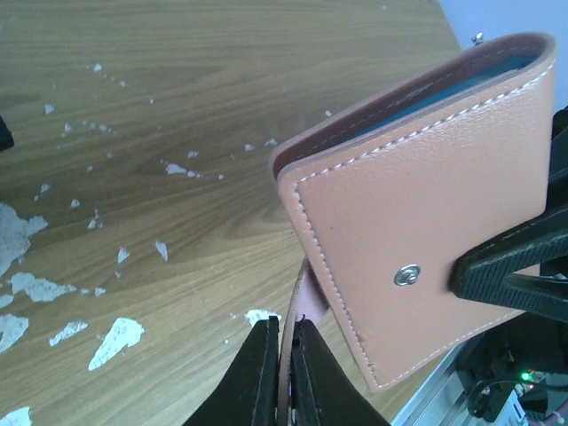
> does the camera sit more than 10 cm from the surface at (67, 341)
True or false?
true
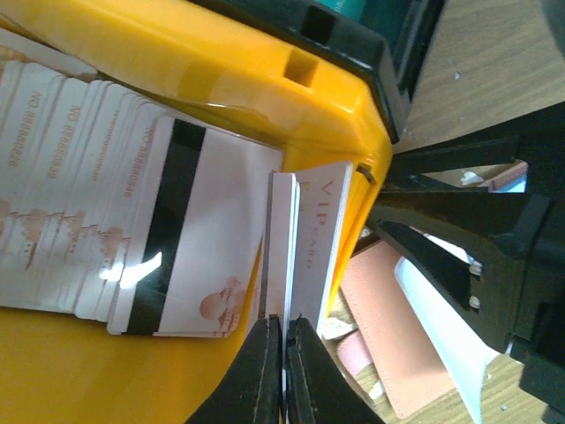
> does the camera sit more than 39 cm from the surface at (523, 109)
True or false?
false
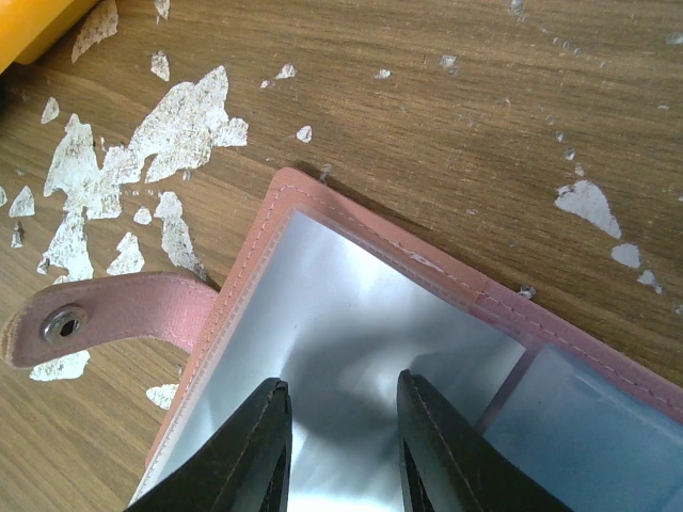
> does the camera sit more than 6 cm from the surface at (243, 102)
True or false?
true
